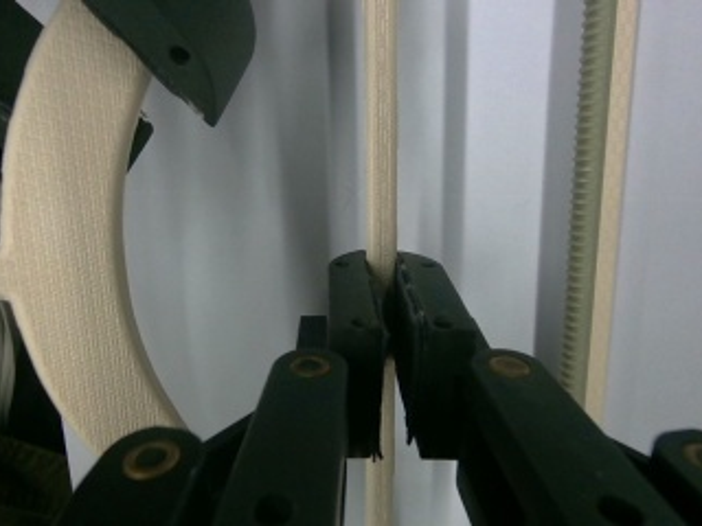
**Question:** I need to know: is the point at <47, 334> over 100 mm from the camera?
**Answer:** Nope

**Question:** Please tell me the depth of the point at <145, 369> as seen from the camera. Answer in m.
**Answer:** ~0.083 m

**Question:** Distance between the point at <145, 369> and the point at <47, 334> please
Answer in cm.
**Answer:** ~1.7 cm

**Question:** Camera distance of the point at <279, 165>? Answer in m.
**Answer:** ~0.138 m

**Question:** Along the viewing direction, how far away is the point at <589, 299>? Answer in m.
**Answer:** ~0.113 m

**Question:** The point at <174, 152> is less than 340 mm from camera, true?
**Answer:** Yep

